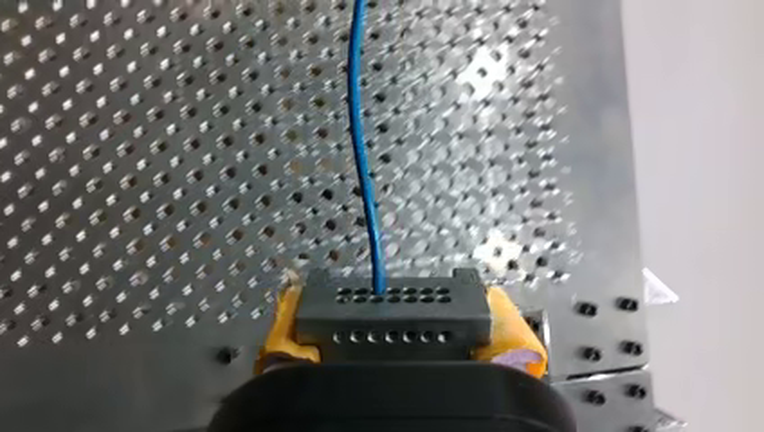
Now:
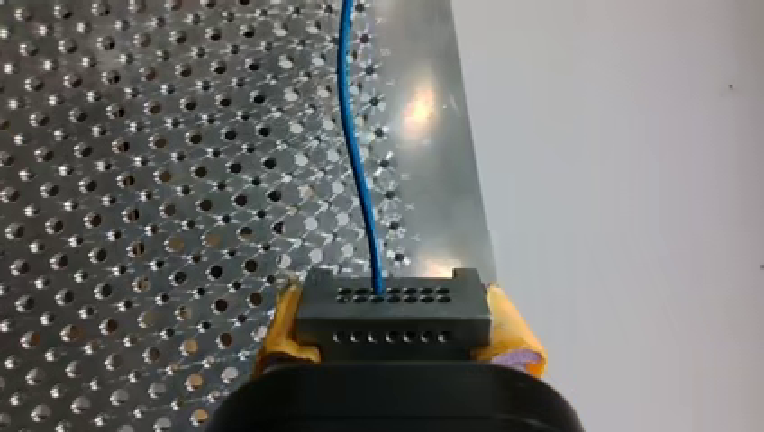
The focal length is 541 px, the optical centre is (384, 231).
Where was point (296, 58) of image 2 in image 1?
out of view
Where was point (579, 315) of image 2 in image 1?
[707, 229]
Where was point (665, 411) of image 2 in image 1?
out of view
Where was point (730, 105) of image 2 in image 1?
out of view
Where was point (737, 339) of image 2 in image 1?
out of view
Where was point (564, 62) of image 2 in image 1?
out of view
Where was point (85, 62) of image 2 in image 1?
out of view
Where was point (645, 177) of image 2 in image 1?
out of view
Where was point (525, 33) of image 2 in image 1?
out of view
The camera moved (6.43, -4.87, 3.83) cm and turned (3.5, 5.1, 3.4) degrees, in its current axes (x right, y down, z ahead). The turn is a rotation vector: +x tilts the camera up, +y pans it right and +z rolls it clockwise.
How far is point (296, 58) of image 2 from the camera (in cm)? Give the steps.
In image 1: out of view, so can't triangulate
Estimated depth ≈ 33.4 cm
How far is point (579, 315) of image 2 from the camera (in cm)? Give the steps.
In image 1: (707, 229)
Lens distortion: small
With the camera's turn undone = (707, 229) rotated by (-3.5, -5.1, -3.4) degrees = (645, 245)
Parallax in y = 245 − 315 = -70 px
Pixels from centre = 245 − 231 = 14 px
Depth = (focal length × move down − pixels from centre × move ahead) / parallax = (541 × (-4.87) − 14 × 3.83) / (-70) = (-2634.67 − 53.62) / (-70) = -2688.29 / (-70) = 38.4 cm
